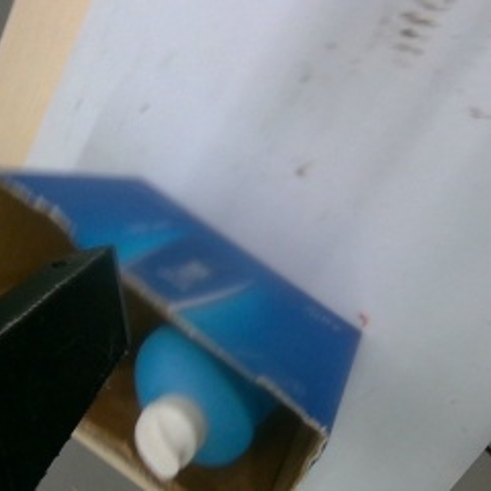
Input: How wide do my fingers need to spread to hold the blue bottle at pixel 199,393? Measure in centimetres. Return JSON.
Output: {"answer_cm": 7.3}
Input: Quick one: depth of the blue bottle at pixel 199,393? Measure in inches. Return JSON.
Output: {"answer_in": 9.2}
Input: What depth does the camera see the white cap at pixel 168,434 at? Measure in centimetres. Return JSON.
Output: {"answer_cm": 20.9}
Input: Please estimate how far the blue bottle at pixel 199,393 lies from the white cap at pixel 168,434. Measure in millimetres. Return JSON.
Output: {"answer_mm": 29}
